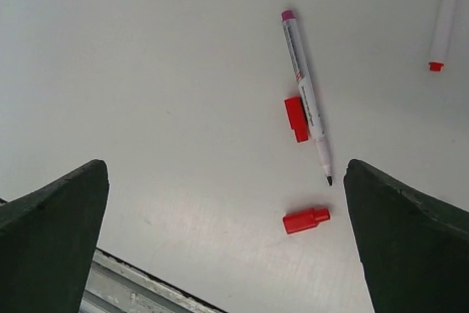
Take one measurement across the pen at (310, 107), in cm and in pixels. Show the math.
Physical size ≈ 13.6 cm
Endpoints: (286, 10), (330, 184)
Apparent size = √((330 - 286)² + (184 - 10)²) = 179 px
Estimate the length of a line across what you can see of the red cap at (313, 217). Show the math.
Physical size ≈ 3.5 cm
Endpoints: (284, 225), (329, 213)
Apparent size = √((329 - 284)² + (225 - 213)²) = 47 px
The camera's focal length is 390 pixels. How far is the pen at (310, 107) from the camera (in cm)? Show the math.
Distance from the camera = focal length × physical size / apparent size = 390 × 13.6 / 179 = 29.6 cm
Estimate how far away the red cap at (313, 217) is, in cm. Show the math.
Distance from the camera = focal length × physical size / apparent size = 390 × 3.5 / 47 = 29.0 cm
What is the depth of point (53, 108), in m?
0.39
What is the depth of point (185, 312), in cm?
33.1
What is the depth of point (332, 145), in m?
0.29
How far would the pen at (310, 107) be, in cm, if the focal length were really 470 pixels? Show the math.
Distance from the camera = focal length × physical size / apparent size = 470 × 13.6 / 179 = 35.7 cm
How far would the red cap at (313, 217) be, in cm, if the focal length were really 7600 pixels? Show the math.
Distance from the camera = focal length × physical size / apparent size = 7600 × 3.5 / 47 = 566.0 cm
